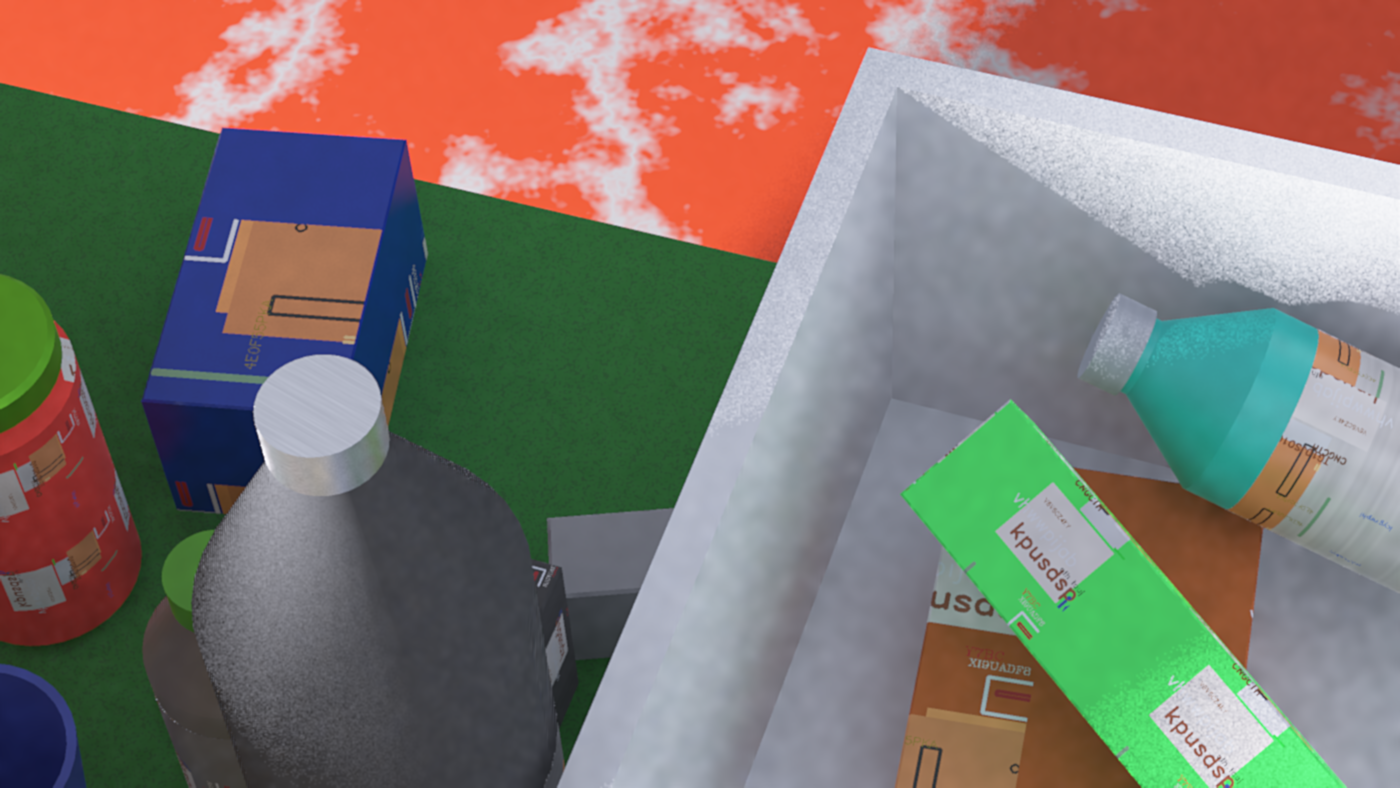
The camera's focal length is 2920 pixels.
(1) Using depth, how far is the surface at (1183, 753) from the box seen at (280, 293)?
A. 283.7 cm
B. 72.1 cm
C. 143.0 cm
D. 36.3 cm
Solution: D.
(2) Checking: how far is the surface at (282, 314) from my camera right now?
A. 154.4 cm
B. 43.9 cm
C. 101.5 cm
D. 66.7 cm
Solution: C.
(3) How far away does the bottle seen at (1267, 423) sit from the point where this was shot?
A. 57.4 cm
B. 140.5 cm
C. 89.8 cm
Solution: C.
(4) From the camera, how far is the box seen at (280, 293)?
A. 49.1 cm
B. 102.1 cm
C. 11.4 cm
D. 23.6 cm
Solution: B.
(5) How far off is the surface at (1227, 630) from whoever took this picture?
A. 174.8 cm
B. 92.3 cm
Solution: B.
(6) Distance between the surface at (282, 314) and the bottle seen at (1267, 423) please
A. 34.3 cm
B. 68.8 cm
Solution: A.
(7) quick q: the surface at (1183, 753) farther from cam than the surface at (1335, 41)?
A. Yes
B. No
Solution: B.
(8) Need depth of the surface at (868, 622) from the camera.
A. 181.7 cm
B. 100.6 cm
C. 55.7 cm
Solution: B.
